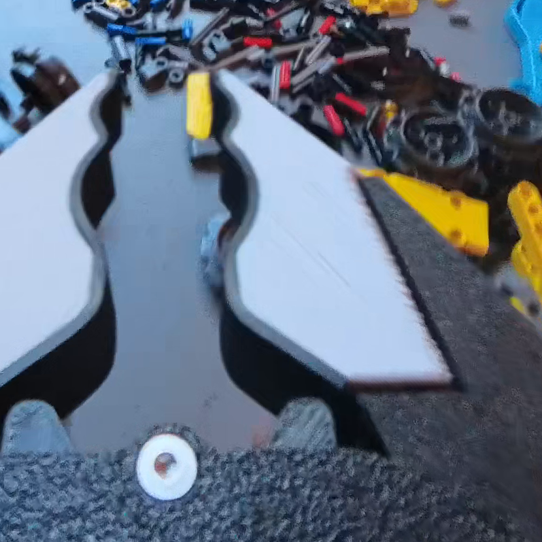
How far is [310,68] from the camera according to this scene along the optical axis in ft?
0.829

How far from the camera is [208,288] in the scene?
210 millimetres

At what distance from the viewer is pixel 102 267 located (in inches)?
3.04

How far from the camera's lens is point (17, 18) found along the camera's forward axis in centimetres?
23.8

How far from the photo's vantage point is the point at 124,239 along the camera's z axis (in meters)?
0.210

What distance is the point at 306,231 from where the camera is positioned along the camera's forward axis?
89 mm

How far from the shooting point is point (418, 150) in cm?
23.7

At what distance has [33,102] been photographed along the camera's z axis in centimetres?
20.3
